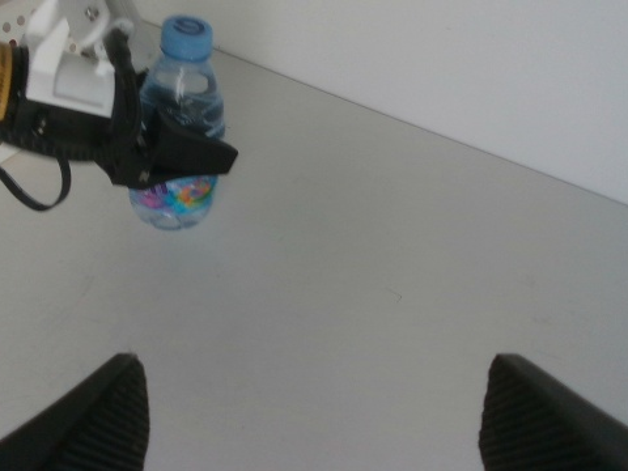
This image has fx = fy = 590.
Between point [166, 334] and point [50, 60], which is further from where the shot was taken? Answer in a sentence.
Ranking point [50, 60] and point [166, 334] by depth, the farther comes out as point [166, 334].
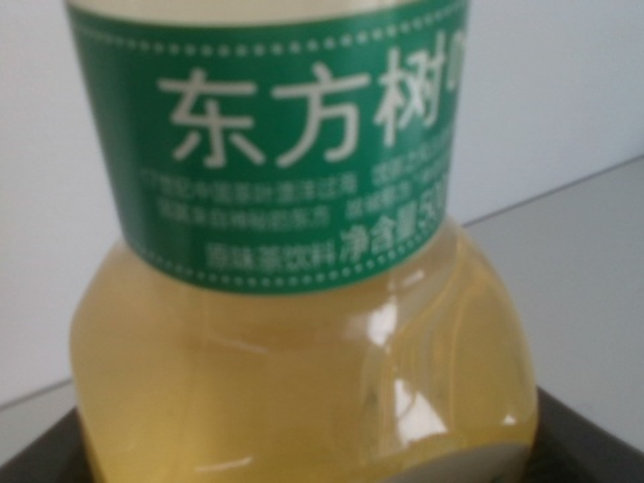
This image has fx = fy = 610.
Between point [279, 40] and point [448, 118], which is further from where the shot was taken? Answer in a sentence.
Ranking point [448, 118] and point [279, 40] by depth, the farther comes out as point [448, 118].
